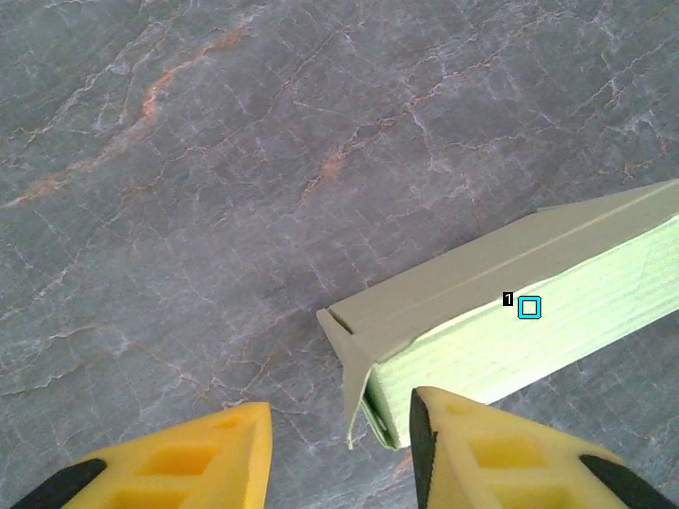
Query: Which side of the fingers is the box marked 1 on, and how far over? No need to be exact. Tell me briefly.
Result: Just about 64 millimetres to the right.
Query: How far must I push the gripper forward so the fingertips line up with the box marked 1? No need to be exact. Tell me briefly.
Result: 51 millimetres ahead.
